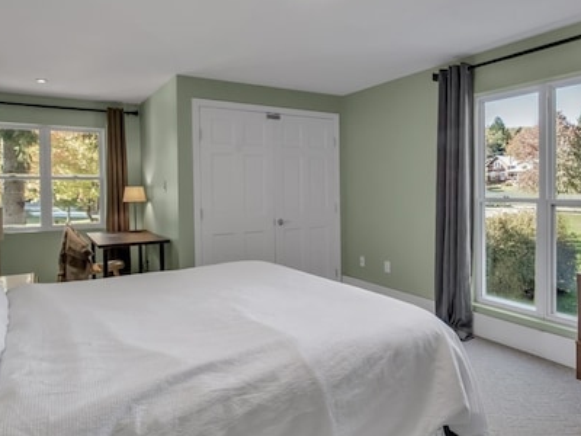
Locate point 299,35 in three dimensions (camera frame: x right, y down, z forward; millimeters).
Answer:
(83, -1375, 3203)

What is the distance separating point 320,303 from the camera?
231cm

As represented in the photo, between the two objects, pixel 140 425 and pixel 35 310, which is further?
pixel 35 310

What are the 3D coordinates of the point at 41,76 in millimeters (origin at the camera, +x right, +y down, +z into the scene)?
(-2485, -1439, 4577)

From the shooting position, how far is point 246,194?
481 centimetres

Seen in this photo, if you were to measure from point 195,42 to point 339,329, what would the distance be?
2596 mm

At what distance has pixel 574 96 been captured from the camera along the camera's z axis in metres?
2.97

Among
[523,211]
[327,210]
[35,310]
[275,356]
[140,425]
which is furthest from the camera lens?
[327,210]

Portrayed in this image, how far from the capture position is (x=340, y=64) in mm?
3963

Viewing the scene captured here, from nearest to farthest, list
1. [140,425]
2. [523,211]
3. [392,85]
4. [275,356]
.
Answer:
1. [140,425]
2. [275,356]
3. [523,211]
4. [392,85]

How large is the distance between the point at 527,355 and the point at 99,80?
4.83m

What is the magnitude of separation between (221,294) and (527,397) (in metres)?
2.02

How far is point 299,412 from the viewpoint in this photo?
1.54 m

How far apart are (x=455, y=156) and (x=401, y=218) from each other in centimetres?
106

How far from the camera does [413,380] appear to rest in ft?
5.94

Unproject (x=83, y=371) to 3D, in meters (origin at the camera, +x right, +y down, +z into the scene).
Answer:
(-0.69, 0.52, 1.56)

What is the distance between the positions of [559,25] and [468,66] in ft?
2.55

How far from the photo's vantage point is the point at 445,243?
3.82 meters

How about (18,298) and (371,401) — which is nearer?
(371,401)

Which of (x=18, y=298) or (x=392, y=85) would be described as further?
(x=392, y=85)

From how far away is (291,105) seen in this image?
5016 millimetres

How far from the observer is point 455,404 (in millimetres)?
1807

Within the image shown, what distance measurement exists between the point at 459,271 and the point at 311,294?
5.94ft
